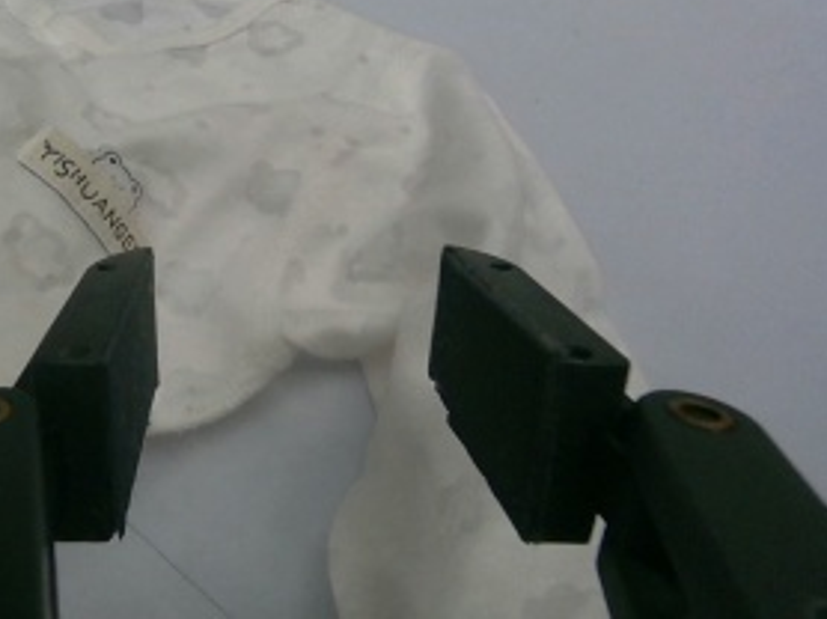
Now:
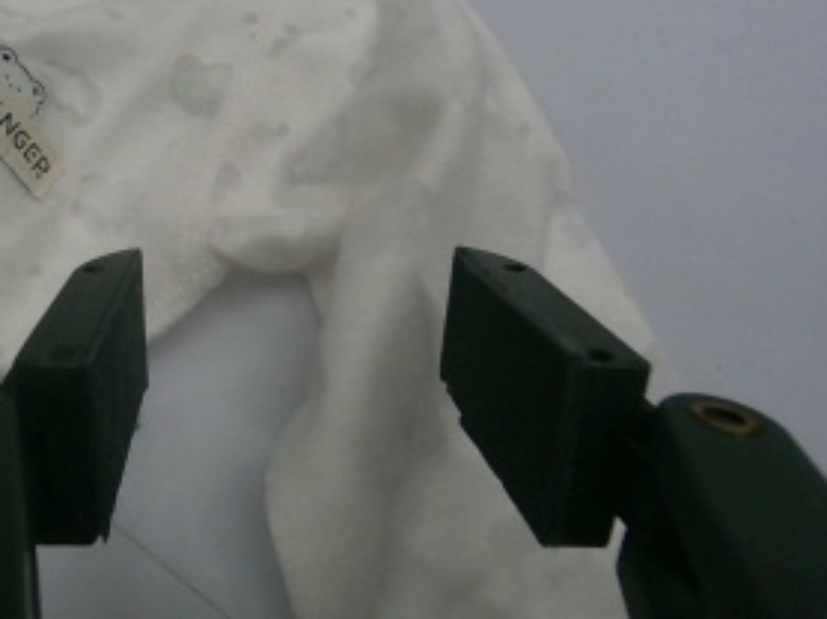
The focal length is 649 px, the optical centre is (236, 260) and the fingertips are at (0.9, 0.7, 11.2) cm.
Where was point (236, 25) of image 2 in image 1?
[305, 136]
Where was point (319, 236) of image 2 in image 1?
[377, 330]
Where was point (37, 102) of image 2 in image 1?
[134, 199]
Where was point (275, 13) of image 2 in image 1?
[339, 127]
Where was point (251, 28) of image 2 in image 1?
[318, 139]
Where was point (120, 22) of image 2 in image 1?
[206, 131]
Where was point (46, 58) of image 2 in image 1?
[142, 159]
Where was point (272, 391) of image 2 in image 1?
[332, 467]
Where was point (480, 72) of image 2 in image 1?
[520, 192]
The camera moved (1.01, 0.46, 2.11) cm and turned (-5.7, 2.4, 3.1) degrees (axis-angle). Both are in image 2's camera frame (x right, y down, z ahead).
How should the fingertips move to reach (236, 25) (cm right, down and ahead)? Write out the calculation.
Same point in image 1: (305, 136)
Lens distortion: small
Without the rotation = (305, 136) rotated by (5.7, -2.4, -3.1) degrees = (270, 65)
Shift in y = 65 − 25 = 40 px
Pixels from centre = 65 − 260 = -195 px
Depth = (focal length × move down − pixels from centre × move ahead) / shift = (649 × 0.46 − (-195) × 2.11) / 40 = (298.54 − (-411.45)) / 40 = 709.99 / 40 = 17.7 cm
Right of the camera = (x − centre x) × depth / focal length = (236 − 236) × 17.7 / 649 = 0.0 cm
Down from the camera = (y − centre y) × depth / focal length = (25 − 260) × 17.7 / 649 = -6.4 cm
From the fingertips = (right, down, depth) − fingertips = (0.0, -6.4, 17.7) − (0.9, 0.7, 11.2) = (-0.9, -7.1, 6.5) cm
Between the fingers? no
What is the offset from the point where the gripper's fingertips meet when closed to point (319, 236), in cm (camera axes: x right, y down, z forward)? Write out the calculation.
Same point in image 1: (377, 330)
Lens distortion: small
Without the rotation = (377, 330) rotated by (5.7, -2.4, -3.1) degrees = (350, 258)
Shift in x = 350 − 319 = 31 px
Pixels from centre = 350 − 236 = 114 px
Depth = (focal length × move right − pixels from centre × move ahead) / shift = (649 × 1.01 − 114 × 2.11) / 31 = (655.49 − 240.54) / 31 = 414.95 / 31 = 13.4 cm
Right of the camera = (x − centre x) × depth / focal length = (319 − 236) × 13.4 / 649 = 1.7 cm
Down from the camera = (y − centre y) × depth / focal length = (236 − 260) × 13.4 / 649 = -0.5 cm
From the fingertips = (right, down, depth) − fingertips = (1.7, -0.5, 13.4) − (0.9, 0.7, 11.2) = (0.8, -1.2, 2.2) cm
Between the fingers? no
